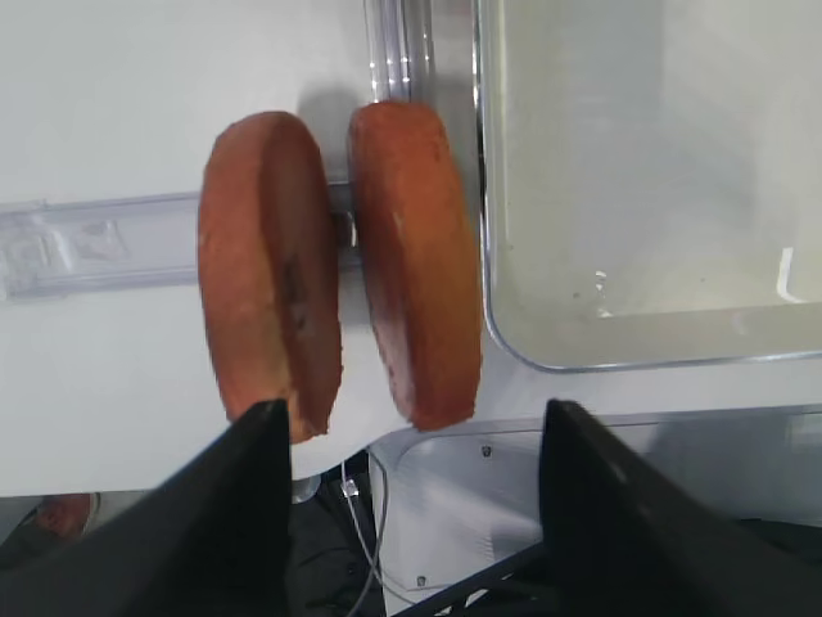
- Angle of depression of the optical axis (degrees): 67 degrees
